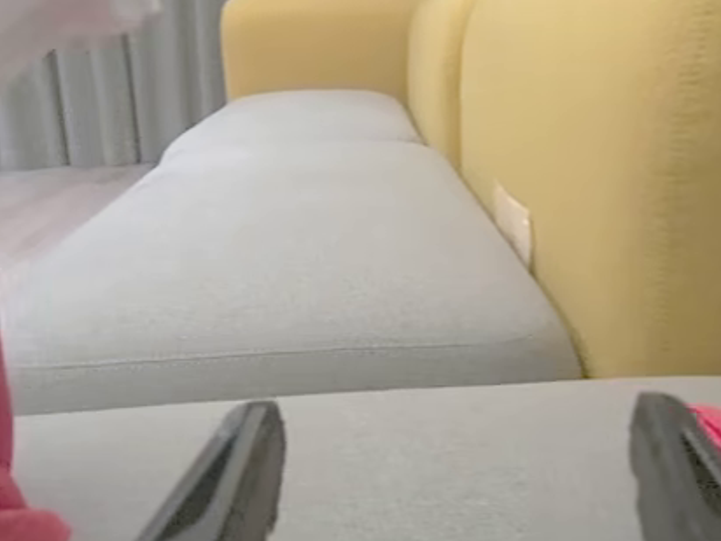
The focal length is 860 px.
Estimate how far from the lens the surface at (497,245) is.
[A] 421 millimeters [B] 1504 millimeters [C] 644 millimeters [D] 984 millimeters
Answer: D
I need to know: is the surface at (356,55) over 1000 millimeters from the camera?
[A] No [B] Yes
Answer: B
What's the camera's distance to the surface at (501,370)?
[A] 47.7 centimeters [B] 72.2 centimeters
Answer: B
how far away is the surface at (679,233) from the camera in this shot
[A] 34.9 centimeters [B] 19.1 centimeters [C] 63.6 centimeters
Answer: C
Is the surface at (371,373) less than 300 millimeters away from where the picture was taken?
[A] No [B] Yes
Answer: A
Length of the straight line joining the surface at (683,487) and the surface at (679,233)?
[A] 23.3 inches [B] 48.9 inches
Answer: A
